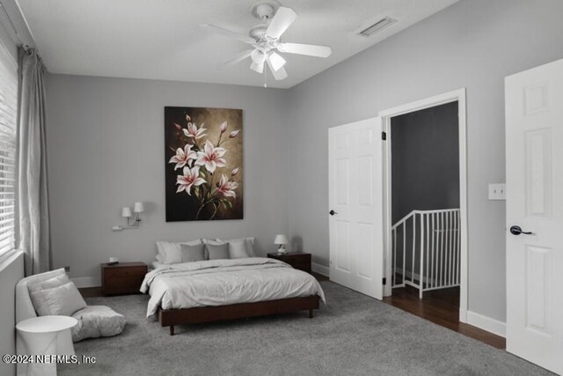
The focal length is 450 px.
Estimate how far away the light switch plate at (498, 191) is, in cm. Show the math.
Edges: (488, 191), (505, 191)
True size ≈ 14.3 cm
Size in pixels = 505 - 488 = 17 px
Distance from the camera = focal length × true size / size in pixels = 450 × 14.3 / 17 = 378.5 cm
